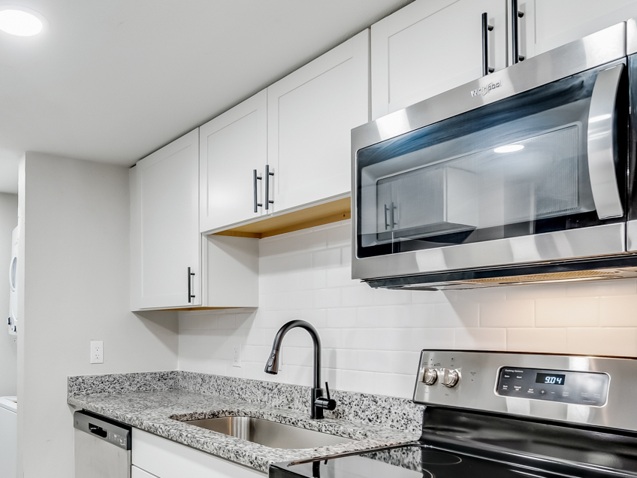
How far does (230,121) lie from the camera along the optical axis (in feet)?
8.05

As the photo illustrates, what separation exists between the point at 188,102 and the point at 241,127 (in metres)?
0.25

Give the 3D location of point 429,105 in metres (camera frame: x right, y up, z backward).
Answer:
(0.25, 0.31, -1.61)

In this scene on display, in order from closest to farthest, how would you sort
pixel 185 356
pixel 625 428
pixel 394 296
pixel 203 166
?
pixel 625 428 < pixel 394 296 < pixel 203 166 < pixel 185 356

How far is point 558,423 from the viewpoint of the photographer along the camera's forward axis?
1566mm

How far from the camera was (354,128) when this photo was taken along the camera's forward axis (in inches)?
73.3

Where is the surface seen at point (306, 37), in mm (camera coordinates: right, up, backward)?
(-65, 611, -1984)

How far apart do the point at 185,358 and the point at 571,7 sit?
92.5 inches

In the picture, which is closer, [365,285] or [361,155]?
[361,155]

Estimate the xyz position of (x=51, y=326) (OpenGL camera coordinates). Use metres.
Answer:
(-1.34, -0.43, -2.72)

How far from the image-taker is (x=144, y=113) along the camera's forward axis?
8.13 ft

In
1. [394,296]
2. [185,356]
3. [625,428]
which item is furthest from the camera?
[185,356]

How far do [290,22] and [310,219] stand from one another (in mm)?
769

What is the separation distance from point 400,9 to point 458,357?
1.00 meters

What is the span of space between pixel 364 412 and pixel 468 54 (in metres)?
1.18

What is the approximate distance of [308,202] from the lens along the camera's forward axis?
6.73ft

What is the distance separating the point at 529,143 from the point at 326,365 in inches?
48.1

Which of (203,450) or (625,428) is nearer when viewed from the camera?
(625,428)

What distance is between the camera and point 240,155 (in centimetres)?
238

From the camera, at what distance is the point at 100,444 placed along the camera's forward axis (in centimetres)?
245

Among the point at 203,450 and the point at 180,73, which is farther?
the point at 180,73

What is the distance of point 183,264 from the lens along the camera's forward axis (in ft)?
8.66

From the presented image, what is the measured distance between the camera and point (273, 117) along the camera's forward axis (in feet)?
7.35
